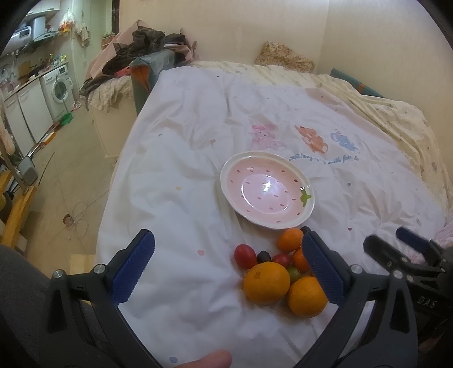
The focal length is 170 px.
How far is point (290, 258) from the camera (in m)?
0.24
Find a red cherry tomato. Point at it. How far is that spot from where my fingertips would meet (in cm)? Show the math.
Where the fingertips would meet: at (227, 227), depth ~ 13.1 cm
Red cherry tomato: at (244, 255), depth ~ 23.2 cm
Forward = object depth - fingertip depth = 23.2 - 13.1 = 10.1 cm
Right of the fingertips ~ 2.5 cm
Down from the fingertips ~ 7.1 cm
Total distance = sqrt(forward**2 + right**2 + down**2) = sqrt(10.1**2 + 2.5**2 + 7.1**2) = 12.6 cm
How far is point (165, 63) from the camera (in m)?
0.55
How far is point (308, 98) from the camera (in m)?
0.77
